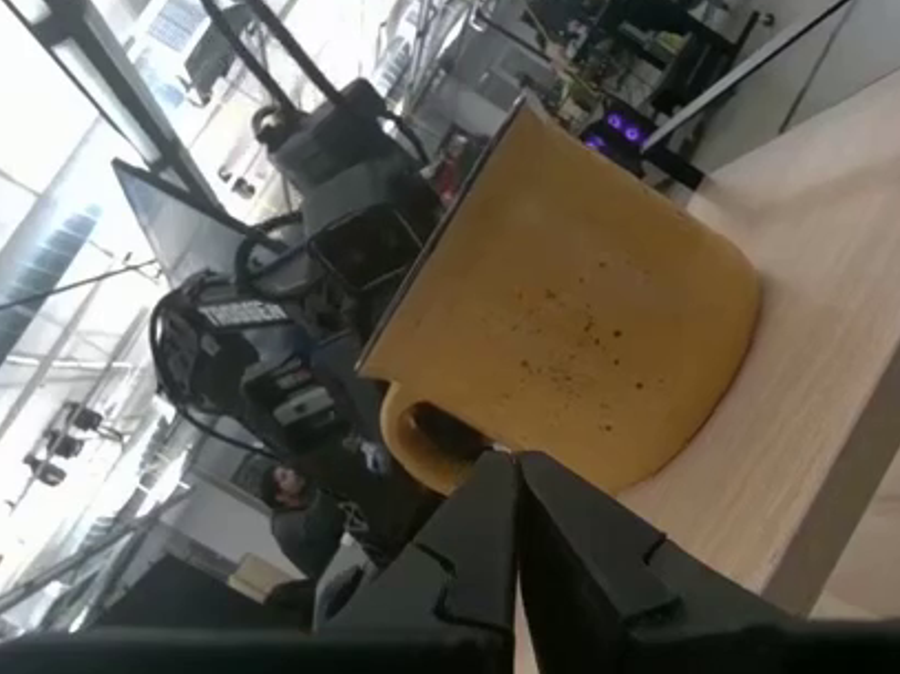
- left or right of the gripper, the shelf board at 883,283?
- Relative to my fingers, the shelf board at 883,283 is on my right.
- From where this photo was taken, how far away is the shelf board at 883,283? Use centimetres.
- Relative to the camera, the shelf board at 883,283 sits at a depth of 21.9 cm.
